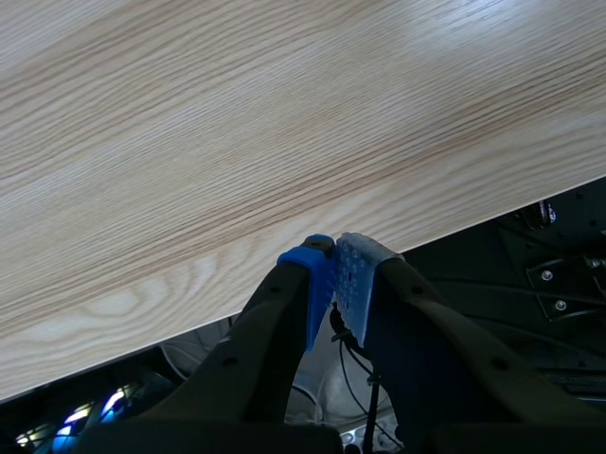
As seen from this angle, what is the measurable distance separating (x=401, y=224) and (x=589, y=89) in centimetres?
10.2

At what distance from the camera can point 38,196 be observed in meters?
0.230

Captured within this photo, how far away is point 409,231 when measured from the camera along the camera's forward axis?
0.179 meters

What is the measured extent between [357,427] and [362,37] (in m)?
0.863

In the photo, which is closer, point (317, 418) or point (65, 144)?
point (65, 144)

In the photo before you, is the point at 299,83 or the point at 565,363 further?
the point at 565,363

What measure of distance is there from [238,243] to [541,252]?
30.7cm

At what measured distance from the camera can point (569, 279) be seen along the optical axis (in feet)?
1.123

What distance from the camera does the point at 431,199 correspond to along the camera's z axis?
0.178 meters

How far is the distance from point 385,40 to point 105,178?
0.175 metres

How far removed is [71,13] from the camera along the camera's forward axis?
0.234m

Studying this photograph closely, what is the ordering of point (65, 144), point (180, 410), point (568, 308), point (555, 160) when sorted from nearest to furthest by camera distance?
1. point (180, 410)
2. point (555, 160)
3. point (65, 144)
4. point (568, 308)

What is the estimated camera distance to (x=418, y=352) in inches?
3.28

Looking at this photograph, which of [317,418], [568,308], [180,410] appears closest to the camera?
[180,410]

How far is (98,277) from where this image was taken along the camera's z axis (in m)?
0.217

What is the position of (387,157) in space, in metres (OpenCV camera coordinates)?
(0.040, -0.038, 0.183)

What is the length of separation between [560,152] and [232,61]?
6.74 inches

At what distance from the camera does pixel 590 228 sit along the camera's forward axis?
0.348 metres

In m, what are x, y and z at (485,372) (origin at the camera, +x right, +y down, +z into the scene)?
(0.031, 0.024, 0.064)

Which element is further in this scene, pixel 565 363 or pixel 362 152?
pixel 565 363

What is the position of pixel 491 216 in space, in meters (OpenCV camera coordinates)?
(0.086, -0.009, 0.172)

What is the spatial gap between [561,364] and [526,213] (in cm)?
14.8

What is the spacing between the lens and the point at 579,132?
6.50 inches
